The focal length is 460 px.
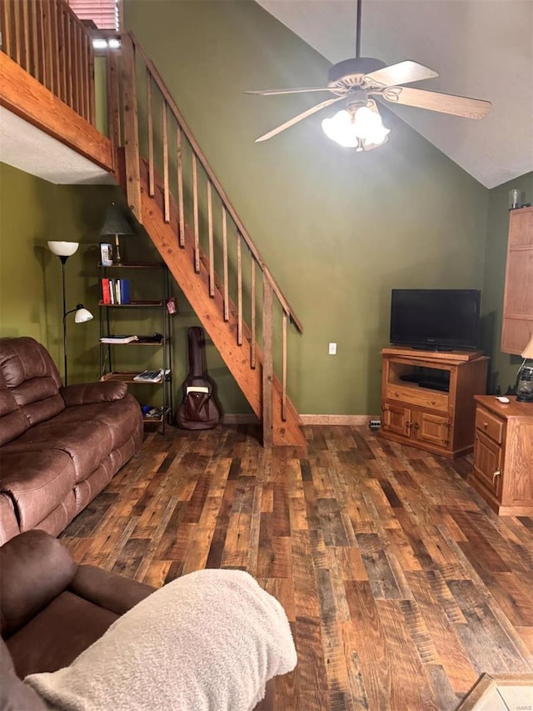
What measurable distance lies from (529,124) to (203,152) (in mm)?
2774

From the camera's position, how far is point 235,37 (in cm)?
428

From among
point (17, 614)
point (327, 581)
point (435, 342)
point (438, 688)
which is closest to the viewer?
point (17, 614)

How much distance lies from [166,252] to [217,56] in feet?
6.66

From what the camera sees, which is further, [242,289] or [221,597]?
[242,289]

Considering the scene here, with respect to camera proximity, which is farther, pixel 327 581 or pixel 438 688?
pixel 327 581

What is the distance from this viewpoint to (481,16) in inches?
105

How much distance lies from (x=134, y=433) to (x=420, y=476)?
7.44 feet

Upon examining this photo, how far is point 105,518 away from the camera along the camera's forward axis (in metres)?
2.84

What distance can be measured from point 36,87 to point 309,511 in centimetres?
301

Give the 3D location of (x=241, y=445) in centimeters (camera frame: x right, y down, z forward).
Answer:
(-22, 81, 413)

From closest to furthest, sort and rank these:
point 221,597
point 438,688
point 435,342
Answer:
1. point 221,597
2. point 438,688
3. point 435,342

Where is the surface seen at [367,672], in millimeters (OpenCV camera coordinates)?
(380, 1188, 1729)

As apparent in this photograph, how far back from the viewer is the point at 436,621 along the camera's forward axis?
1.99 m

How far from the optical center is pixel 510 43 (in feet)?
8.88

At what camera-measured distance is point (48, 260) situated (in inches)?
173

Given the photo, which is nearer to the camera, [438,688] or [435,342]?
[438,688]

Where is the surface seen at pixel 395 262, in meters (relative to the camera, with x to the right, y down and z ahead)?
(1.27, -0.91, 4.54)

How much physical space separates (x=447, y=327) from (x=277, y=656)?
353 cm

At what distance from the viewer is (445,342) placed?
13.4 feet

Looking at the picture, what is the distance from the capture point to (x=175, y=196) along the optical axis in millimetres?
4402

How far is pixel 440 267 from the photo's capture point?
4.52 meters

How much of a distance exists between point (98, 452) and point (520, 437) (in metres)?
2.67
